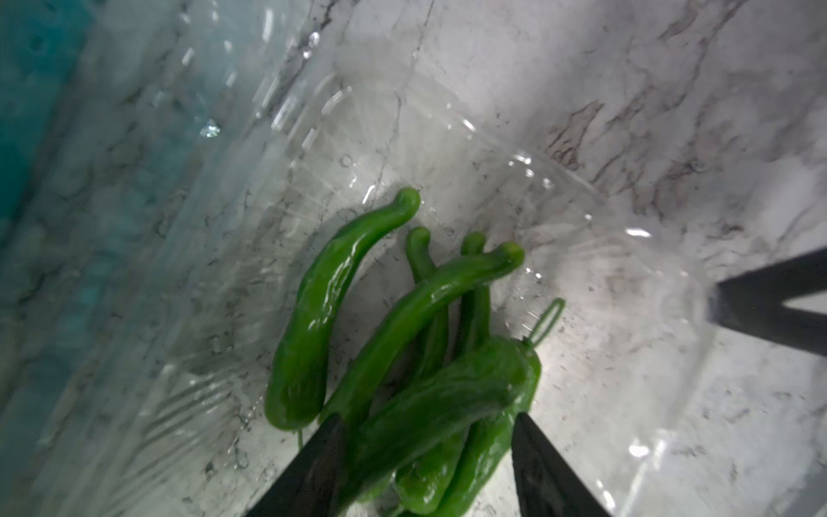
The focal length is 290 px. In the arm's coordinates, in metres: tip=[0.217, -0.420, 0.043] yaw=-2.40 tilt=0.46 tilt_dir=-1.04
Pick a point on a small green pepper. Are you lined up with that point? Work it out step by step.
Small green pepper: pixel (475, 386)
Going straight down, the gripper lands at: (421, 425)
Offset right in the picture ≈ 0.017 m
Offset up in the picture ≈ 0.013 m
Picture right, in the arm's axes = (cos(yaw), sin(yaw)) = (cos(-2.40), sin(-2.40)) = (-0.737, -0.675)
Picture up, in the arm's axes = (-sin(yaw), cos(yaw)) = (0.675, -0.737)
Move = offset right × picture right + offset up × picture up = 0.017 × (-0.737, -0.675) + 0.013 × (0.675, -0.737) = (-0.004, -0.021) m
Target = tip + move = (0.217, -0.420) + (-0.004, -0.021) = (0.213, -0.441) m
Distance to move = √((-0.004)² + (-0.021)²) = 0.021 m
Lined up (within 0.02 m)? 0.021 ≥ 0.02, so no
